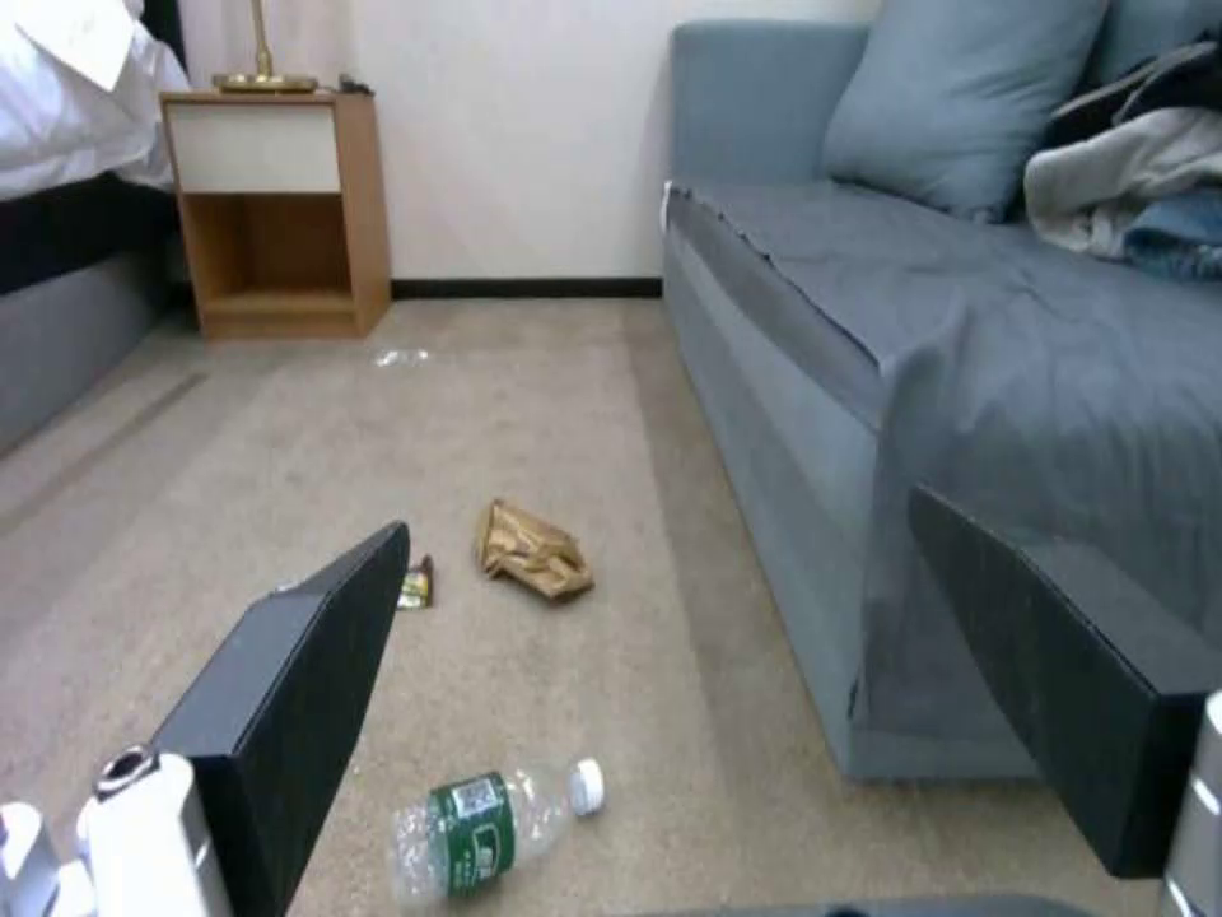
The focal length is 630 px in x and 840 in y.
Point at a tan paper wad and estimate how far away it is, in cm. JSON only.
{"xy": [530, 553], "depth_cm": 79.2}
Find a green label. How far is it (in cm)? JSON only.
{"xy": [490, 820], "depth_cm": 47.4}
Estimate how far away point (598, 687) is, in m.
0.674
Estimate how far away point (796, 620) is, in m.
0.645
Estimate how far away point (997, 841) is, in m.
0.534
